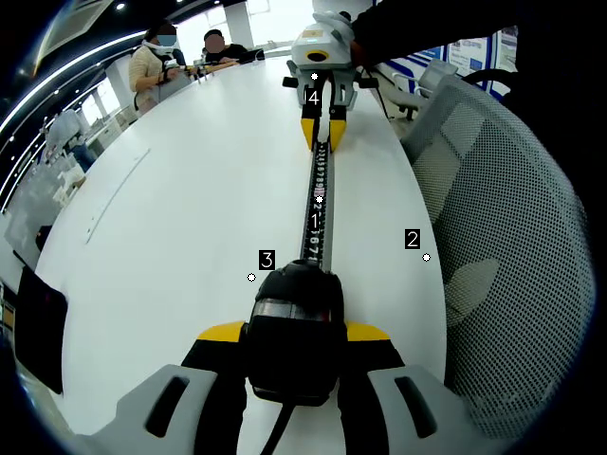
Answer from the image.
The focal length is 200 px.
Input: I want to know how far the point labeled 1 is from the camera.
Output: 22.7 centimeters
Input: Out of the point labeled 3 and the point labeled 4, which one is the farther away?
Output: the point labeled 4
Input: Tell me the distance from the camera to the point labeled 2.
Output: 18.0 centimeters
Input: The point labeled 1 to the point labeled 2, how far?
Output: 13.8 centimeters
